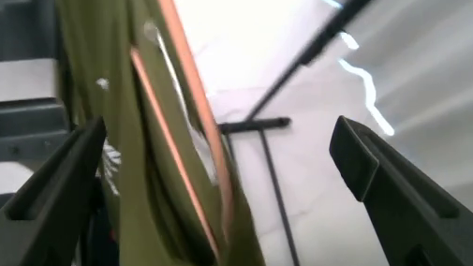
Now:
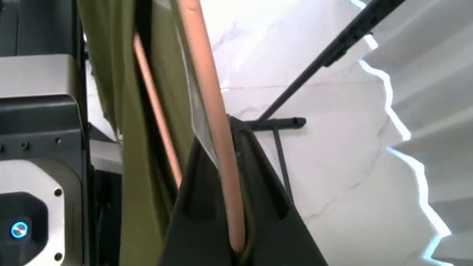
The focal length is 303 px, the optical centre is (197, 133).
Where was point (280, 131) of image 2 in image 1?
[266, 131]
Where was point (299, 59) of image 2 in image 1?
[282, 61]
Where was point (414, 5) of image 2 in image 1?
[388, 5]
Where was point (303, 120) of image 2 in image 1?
[289, 119]
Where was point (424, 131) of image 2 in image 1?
[406, 124]
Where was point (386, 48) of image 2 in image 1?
[364, 47]
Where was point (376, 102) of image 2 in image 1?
[357, 100]
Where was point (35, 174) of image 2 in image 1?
[23, 175]
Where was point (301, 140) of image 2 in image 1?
[288, 139]
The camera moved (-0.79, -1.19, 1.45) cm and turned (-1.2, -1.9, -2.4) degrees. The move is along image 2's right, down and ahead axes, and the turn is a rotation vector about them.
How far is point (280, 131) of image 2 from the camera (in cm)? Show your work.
Match in image 1: (266, 131)
Lens distortion: small
Corrected for the turn = (266, 131) rotated by (1.2, 1.9, 2.4) degrees = (277, 128)
Shift in x = 277 − 280 = -3 px, too small to triangulate
Depth ≈ 117.7 cm
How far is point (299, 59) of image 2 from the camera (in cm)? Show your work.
Match in image 1: (282, 61)
Lens distortion: small
Corrected for the turn = (282, 61) rotated by (1.2, 1.9, 2.4) degrees = (297, 57)
Shift in x = 297 − 299 = -2 px, too small to triangulate
Depth ≈ 129.5 cm
